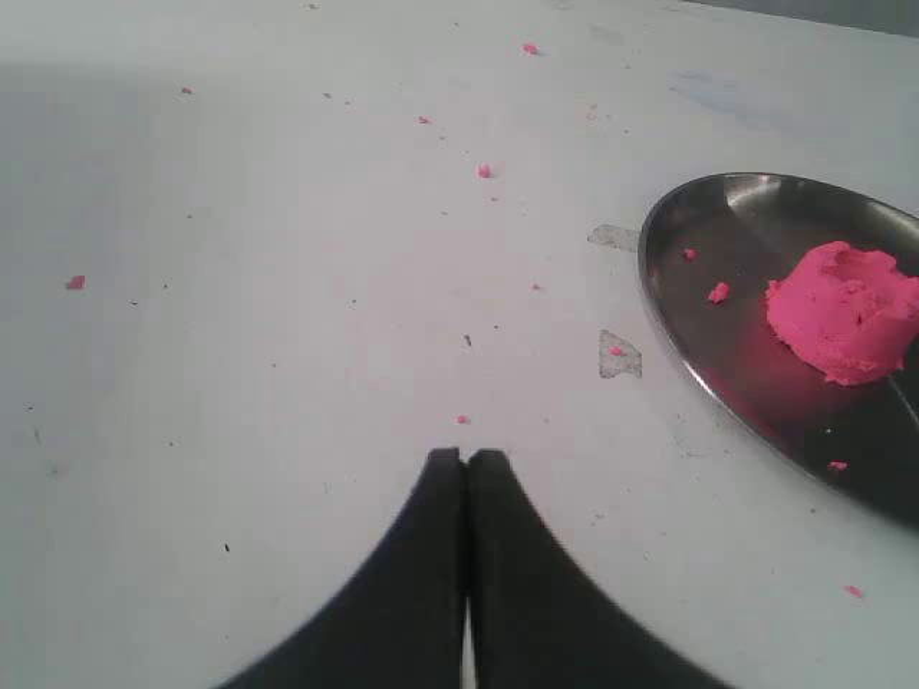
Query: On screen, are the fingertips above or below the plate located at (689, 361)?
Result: below
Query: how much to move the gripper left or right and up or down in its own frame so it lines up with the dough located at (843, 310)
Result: 17.6 cm to the right, then 4.3 cm down
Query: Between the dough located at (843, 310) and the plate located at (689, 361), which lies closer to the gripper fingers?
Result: the plate
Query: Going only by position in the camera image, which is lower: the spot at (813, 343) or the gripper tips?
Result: the gripper tips
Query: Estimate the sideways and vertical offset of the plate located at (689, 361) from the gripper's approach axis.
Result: 10.4 cm to the right, then 6.3 cm down
